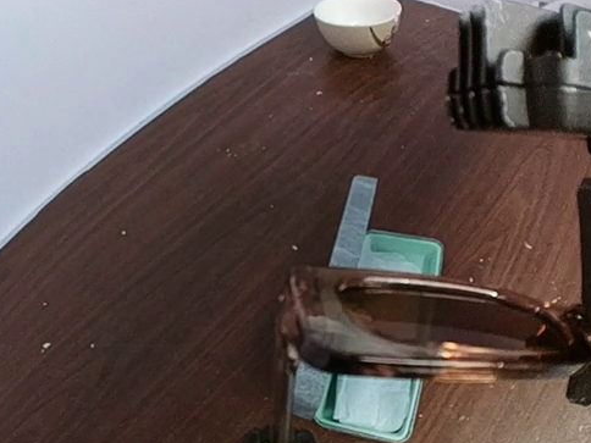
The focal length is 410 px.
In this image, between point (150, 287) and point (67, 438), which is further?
point (150, 287)

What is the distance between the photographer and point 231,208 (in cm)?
39.3

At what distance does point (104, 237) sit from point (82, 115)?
18.0 cm

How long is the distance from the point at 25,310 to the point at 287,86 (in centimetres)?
40.7

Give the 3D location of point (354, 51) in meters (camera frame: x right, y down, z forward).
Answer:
(0.079, -0.223, 0.508)

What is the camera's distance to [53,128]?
43.7cm

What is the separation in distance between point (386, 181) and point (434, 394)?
20.4cm

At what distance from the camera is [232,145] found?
451mm

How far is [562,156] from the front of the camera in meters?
0.377

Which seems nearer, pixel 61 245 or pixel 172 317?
pixel 172 317

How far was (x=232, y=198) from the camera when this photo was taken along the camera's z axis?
402mm

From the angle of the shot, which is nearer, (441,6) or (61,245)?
(61,245)

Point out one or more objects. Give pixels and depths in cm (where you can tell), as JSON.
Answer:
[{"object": "open teal case", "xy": [352, 221], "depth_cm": 26.0}, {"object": "pale cloth", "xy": [392, 262]}]

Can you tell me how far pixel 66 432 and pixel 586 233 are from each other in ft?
1.211

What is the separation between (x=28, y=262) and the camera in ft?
1.284

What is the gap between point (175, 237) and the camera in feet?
1.251

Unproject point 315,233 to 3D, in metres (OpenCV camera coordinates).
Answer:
(0.018, 0.011, 0.362)

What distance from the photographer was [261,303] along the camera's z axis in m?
0.326
